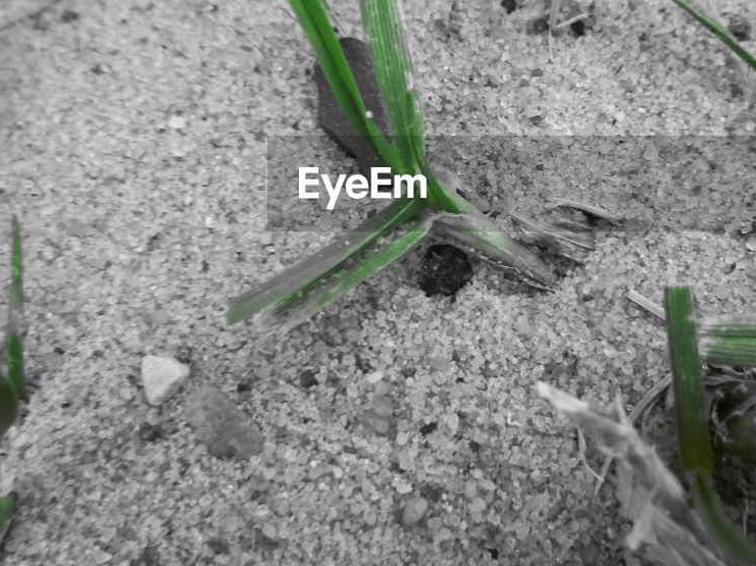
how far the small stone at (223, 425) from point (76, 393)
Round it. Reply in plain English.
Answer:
It comes to 2 cm.
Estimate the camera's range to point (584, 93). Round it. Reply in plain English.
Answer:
Roughly 14 cm from the viewpoint.
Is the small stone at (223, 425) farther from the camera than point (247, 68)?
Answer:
no
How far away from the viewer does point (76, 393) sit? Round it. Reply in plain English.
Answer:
It's 12 cm away.
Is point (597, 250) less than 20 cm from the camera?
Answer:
yes
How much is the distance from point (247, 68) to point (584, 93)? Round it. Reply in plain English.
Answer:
Approximately 5 cm.
